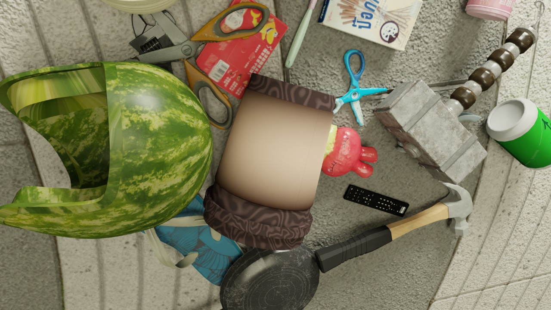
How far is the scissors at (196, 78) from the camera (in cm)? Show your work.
Opposite edges: (132, 16), (269, 16)
Actual span parallel to the image plane ≈ 19.8 cm
Apparent span = 269 - 132 = 137 px
Focal length ≈ 390 px
Distance = focal length * actual span / apparent span = 390 * 19.8 / 137 = 56.4 cm
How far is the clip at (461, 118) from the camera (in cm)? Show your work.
Opposite edges: (396, 149), (477, 114)
Actual span parallel to the image plane ≈ 16.5 cm
Apparent span = sqrt((477 - 396)^2 + (149 - 114)^2) = 88 px
Distance = focal length * actual span / apparent span = 390 * 16.5 / 88 = 73.1 cm
